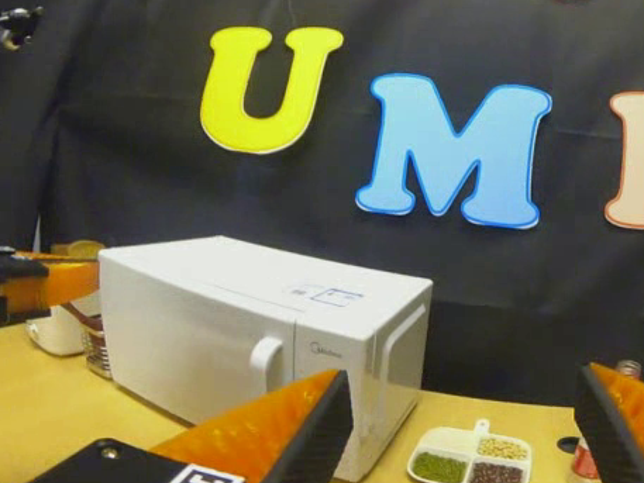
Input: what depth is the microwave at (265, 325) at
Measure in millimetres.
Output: 464 millimetres.
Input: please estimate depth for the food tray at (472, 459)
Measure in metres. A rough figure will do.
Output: 0.51 metres.
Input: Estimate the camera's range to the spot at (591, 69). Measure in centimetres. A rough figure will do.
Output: 70 centimetres.
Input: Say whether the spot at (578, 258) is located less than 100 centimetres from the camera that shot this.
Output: Yep.
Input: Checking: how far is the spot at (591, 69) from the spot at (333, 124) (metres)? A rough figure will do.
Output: 0.55 metres.
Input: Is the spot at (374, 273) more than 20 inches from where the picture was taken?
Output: Yep.
